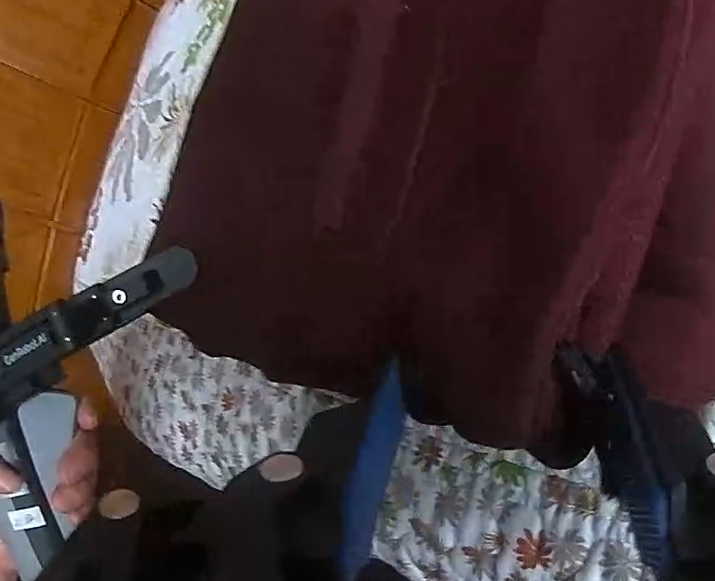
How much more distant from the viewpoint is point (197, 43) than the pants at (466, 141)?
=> around 36.0 cm
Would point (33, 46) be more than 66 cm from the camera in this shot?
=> yes
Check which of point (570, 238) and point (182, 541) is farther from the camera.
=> point (570, 238)
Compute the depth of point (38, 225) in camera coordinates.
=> around 151.8 cm
